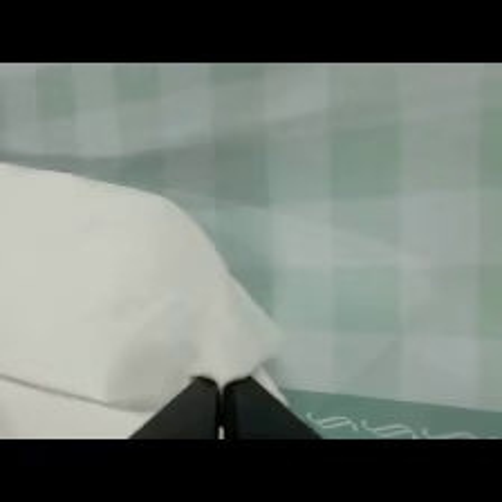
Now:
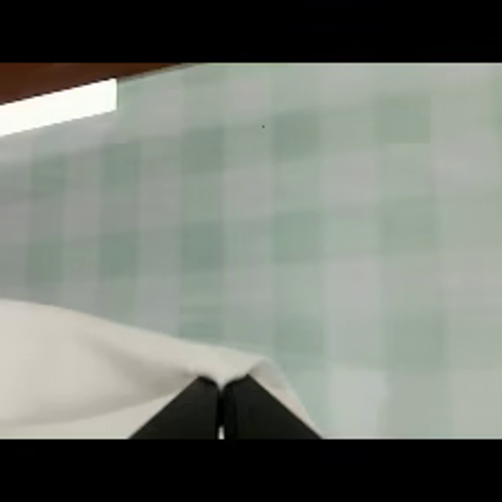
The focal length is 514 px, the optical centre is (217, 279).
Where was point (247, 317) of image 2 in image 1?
[182, 160]
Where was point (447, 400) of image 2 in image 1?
[387, 240]
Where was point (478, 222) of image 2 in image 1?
out of view
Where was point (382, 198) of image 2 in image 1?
out of view
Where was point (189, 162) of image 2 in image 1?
out of view
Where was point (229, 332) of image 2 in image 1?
[166, 179]
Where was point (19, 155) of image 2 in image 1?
out of view
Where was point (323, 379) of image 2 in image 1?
[260, 225]
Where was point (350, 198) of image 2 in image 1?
out of view
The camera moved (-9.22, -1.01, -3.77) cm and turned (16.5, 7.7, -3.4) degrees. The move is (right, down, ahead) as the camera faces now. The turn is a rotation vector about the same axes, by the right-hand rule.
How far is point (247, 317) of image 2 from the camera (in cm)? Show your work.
Same point in image 1: (182, 160)
Lens distortion: small
Without the rotation = (182, 160) rotated by (-16.5, -7.7, 3.4) degrees = (116, 306)
Parallax in x = 116 - 247 = -131 px
Pixels from centre = 116 - 217 = -101 px
Depth = (focal length * move right - pixels from centre * move ahead) / parallax = (514 * (-9.22) - (-101) * (-3.77)) / (-131) = (-4739.08 - 380.77) / (-131) = -5119.85 / (-131) = 39.1 cm
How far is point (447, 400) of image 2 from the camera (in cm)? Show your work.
Same point in image 1: (387, 240)
Lens distortion: small
Without the rotation = (387, 240) rotated by (-16.5, -7.7, 3.4) degrees = (313, 397)
Parallax in x = 313 - 447 = -134 px
Pixels from centre = 313 - 217 = 96 px
Depth = (focal length * move right - pixels from centre * move ahead) / parallax = (514 * (-9.22) - 96 * (-3.77)) / (-134) = (-4739.08 - (-361.92)) / (-134) = -4377.16 / (-134) = 32.7 cm
